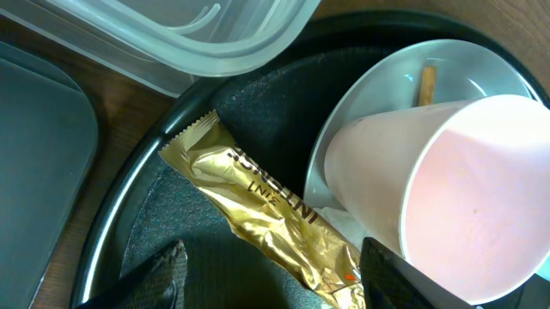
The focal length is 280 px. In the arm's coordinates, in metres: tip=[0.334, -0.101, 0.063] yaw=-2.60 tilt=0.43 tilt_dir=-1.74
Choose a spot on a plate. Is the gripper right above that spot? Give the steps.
Plate: at (377, 86)
Spot straight below the gripper: (248, 212)
Offset right in the image ≈ 0.084 m
Offset up in the image ≈ 0.065 m
Image right, in the arm's axes = (cos(yaw), sin(yaw)) = (cos(-2.60), sin(-2.60)) = (-0.857, -0.516)
Image up, in the arm's axes = (-sin(yaw), cos(yaw)) = (0.516, -0.857)
Move = offset right × image right + offset up × image up = 0.084 × (-0.857, -0.516) + 0.065 × (0.516, -0.857) = (-0.038, -0.099) m
New position = tip + move = (0.334, -0.101) + (-0.038, -0.099) = (0.296, -0.200) m
Distance to move = √((-0.038)² + (-0.099)²) = 0.106 m
Lined up (within 0.02 m)? 0.106 ≥ 0.02, so no
